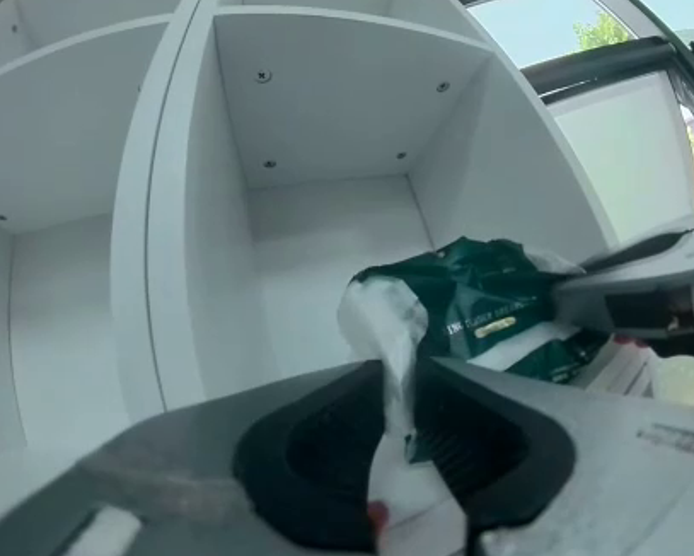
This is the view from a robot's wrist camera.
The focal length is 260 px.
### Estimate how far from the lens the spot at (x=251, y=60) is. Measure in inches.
6.1

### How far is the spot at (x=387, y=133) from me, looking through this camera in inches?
11.1

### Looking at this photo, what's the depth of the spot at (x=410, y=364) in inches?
4.4

